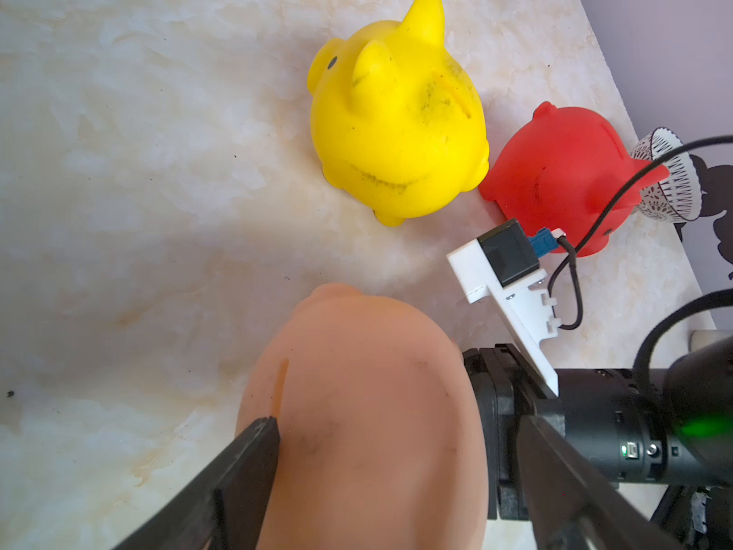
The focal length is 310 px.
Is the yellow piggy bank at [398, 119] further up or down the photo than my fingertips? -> In the photo, the yellow piggy bank at [398, 119] appears further up.
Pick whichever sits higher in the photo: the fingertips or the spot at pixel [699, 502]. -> In the photo, the fingertips appear higher than the spot at pixel [699, 502].
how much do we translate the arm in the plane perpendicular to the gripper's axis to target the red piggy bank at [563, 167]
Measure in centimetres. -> Lining the jaws up with the red piggy bank at [563, 167] requires a translation of 12.6 centimetres right and 4.4 centimetres up.
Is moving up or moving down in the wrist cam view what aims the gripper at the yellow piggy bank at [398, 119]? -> As shown by the wrist cam, the gripper reaches the yellow piggy bank at [398, 119] in aim by moving up.
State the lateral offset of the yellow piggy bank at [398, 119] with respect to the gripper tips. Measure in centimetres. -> Lining my fingers up with the yellow piggy bank at [398, 119] takes a sideways move of 0.1 centimetres right.
